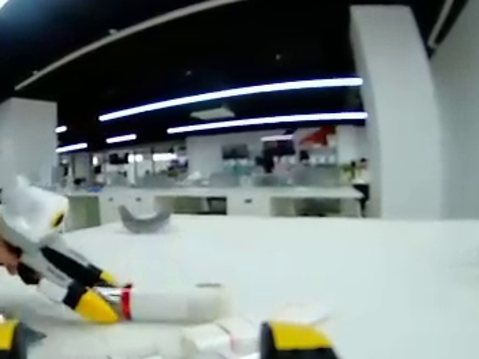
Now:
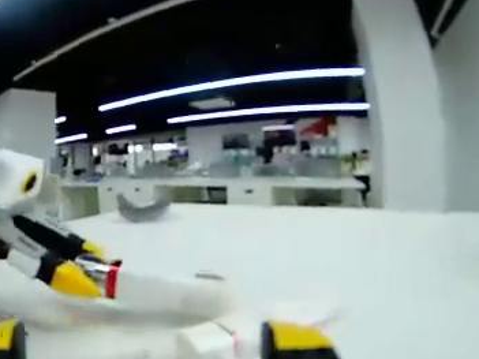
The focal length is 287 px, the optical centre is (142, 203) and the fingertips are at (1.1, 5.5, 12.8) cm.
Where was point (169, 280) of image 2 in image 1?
[174, 291]
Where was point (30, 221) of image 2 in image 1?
[57, 253]
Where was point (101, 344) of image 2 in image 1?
[116, 341]
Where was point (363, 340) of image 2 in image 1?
[359, 342]
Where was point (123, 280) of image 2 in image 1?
[135, 299]
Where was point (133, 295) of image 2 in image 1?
[144, 309]
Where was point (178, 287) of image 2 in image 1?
[182, 297]
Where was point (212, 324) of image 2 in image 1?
[212, 325]
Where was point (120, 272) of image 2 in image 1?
[132, 293]
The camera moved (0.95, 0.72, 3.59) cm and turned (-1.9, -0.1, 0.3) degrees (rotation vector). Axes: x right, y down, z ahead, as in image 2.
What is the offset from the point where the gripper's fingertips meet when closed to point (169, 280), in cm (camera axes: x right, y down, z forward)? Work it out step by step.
Match in image 1: (174, 291)
Lens distortion: small
Corrected for the turn = (174, 291) rotated by (1.9, 0.1, -0.3) degrees = (175, 281)
Parallax in x = 175 - 169 = 6 px, too small to triangulate
Depth by eye: about 28.0 cm
Right of the camera: about 2.6 cm
Down from the camera: about 7.8 cm
From the fingertips = (right, down, depth) - fingertips = (2.6, 7.8, 28.0) - (1.1, 5.5, 12.8) = (1.5, 2.3, 15.2) cm
Would the fingertips close on that exact spot? no
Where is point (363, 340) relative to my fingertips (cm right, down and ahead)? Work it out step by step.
Match in image 1: (359, 342)
Lens distortion: too large to triangulate
Depth by eye: about 18.9 cm
Right of the camera: about 21.1 cm
Down from the camera: about 13.2 cm
From the fingertips = (right, down, depth) - fingertips = (21.1, 13.2, 18.9) - (1.1, 5.5, 12.8) = (20.0, 7.7, 6.1) cm
Would the fingertips close on that exact spot? no
